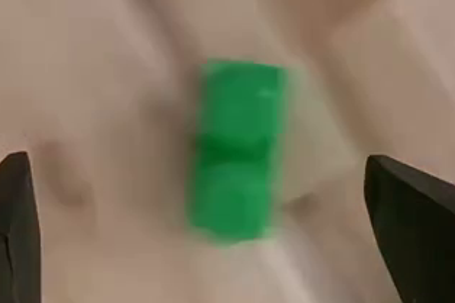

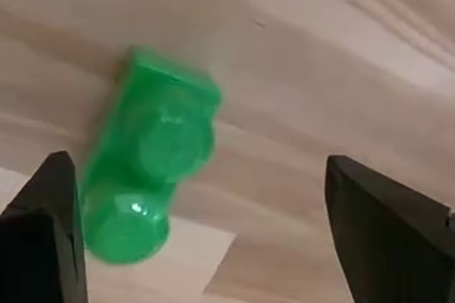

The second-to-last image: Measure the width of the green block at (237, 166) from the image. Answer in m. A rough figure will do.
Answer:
0.03 metres
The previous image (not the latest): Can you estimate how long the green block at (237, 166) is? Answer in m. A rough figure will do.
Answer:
0.06 metres
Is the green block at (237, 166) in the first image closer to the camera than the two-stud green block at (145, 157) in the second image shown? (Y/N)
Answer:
N
